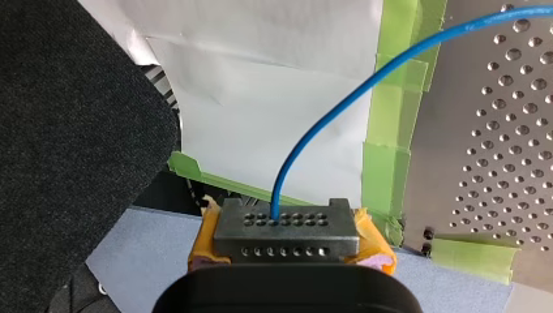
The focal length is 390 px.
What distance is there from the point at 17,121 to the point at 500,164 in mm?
442

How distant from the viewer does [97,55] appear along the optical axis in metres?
0.447

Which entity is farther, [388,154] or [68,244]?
[68,244]

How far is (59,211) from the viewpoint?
411 mm

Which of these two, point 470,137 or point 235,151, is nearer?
point 470,137

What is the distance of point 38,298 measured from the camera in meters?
0.399

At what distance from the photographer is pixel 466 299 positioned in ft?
1.556

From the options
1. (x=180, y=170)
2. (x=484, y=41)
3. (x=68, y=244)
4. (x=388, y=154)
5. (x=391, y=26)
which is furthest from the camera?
(x=180, y=170)

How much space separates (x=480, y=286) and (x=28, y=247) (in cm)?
48.7

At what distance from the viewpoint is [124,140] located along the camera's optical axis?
464 mm

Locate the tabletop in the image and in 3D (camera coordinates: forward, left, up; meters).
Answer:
(509, 131), at (0.299, -0.175, 0.028)

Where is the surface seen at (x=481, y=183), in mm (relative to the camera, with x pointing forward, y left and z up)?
(345, -178, -14)

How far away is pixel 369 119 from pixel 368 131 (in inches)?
0.55

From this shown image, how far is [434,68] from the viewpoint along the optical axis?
0.958 ft

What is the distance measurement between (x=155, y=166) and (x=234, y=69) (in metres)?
0.172

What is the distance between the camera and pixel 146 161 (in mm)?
484

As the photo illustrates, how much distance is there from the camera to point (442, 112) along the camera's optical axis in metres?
0.314

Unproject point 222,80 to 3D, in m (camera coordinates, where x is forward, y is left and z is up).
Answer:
(0.426, 0.061, 0.095)
